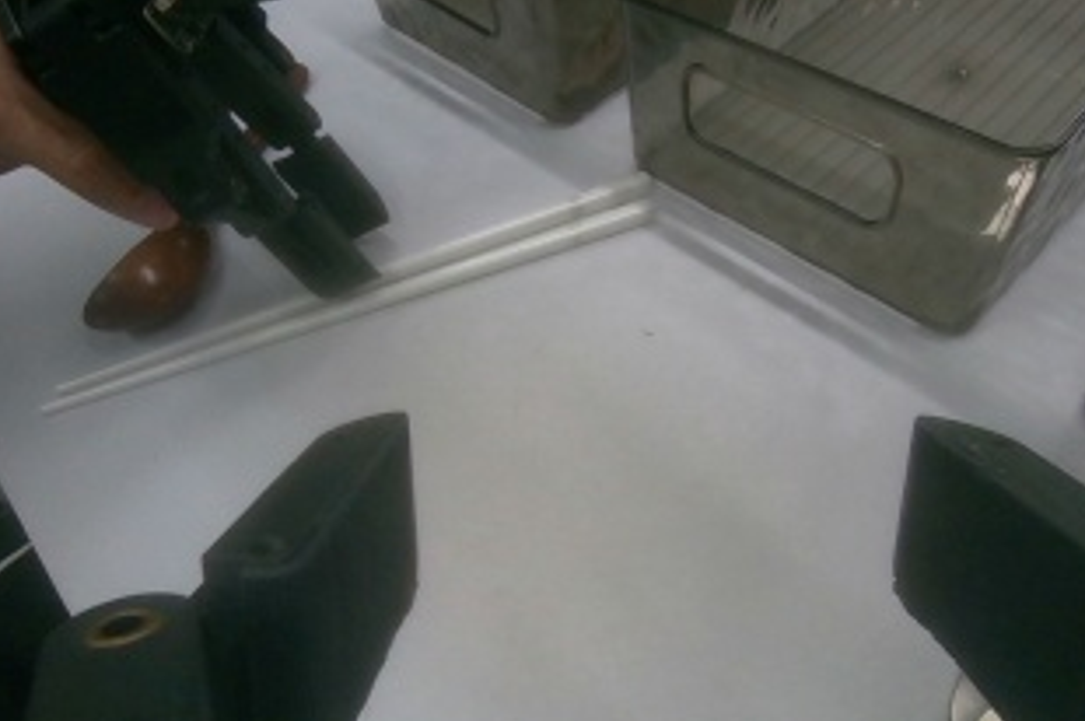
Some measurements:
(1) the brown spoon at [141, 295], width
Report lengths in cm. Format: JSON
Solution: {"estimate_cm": 3.1}
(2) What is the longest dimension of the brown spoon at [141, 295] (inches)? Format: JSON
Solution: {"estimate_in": 2.1}
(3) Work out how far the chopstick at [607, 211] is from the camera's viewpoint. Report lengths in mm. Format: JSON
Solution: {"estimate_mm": 309}
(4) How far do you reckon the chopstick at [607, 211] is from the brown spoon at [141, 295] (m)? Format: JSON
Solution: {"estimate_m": 0.186}
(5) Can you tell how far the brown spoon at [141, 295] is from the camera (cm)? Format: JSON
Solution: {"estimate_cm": 29.4}
